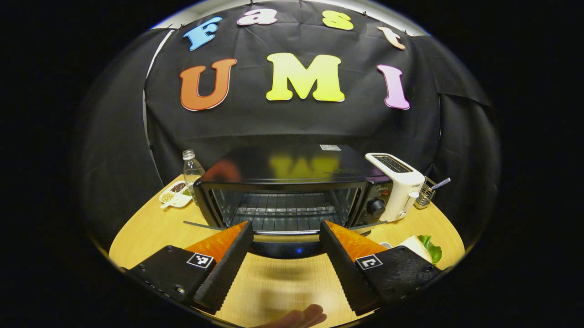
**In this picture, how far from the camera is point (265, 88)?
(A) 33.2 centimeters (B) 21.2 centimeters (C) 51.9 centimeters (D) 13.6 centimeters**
C

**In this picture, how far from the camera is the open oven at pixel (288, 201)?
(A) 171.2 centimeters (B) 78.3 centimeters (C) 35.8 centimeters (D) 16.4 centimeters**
C

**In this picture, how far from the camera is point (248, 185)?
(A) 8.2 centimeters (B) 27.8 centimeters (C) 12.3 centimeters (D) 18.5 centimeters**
D

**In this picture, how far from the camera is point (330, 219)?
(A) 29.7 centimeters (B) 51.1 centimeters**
A

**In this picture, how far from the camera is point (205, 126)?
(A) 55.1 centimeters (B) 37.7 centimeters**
A

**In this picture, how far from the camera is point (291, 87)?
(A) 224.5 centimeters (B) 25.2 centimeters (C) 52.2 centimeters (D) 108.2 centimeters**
C

